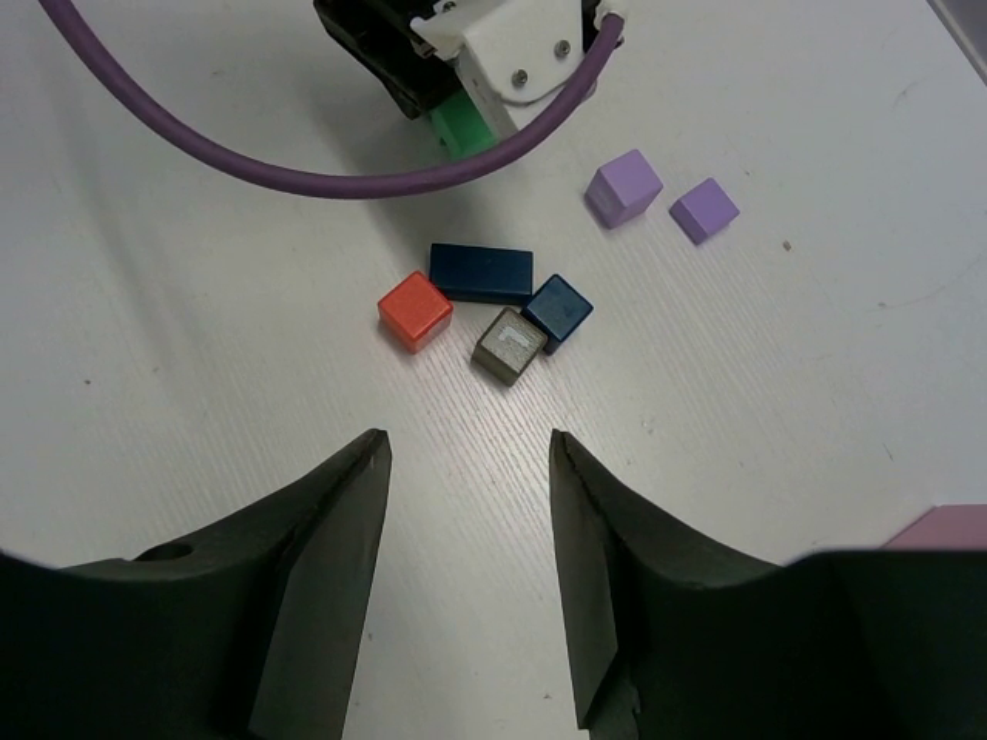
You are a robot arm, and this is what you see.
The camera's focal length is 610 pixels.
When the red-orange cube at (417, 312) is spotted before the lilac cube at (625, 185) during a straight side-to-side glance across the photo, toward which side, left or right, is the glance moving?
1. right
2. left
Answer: 1. right
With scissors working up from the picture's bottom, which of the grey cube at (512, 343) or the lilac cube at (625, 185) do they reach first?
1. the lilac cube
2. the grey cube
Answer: 2. the grey cube
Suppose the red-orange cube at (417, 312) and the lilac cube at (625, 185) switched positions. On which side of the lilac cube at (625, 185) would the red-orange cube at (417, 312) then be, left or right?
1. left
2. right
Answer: 2. right
